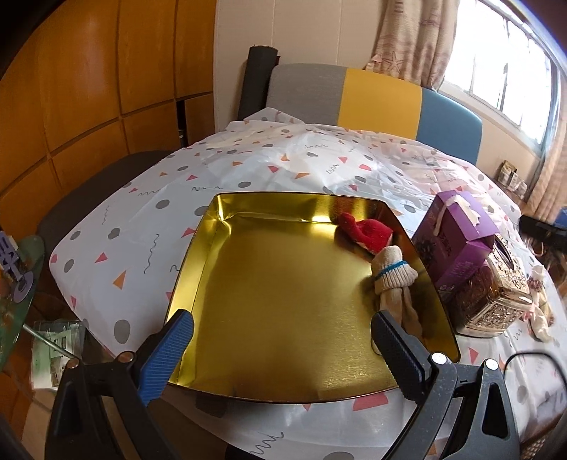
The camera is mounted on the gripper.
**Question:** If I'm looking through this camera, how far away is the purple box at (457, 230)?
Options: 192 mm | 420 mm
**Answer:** 192 mm

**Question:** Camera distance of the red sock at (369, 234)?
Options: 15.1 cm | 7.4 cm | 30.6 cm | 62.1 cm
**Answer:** 30.6 cm

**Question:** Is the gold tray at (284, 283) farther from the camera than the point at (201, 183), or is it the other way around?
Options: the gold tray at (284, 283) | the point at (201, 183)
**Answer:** the point at (201, 183)

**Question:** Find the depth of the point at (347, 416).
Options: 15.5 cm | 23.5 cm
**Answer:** 15.5 cm

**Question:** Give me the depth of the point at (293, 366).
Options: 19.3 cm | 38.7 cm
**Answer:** 19.3 cm

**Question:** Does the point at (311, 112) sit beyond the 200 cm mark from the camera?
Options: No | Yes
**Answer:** No

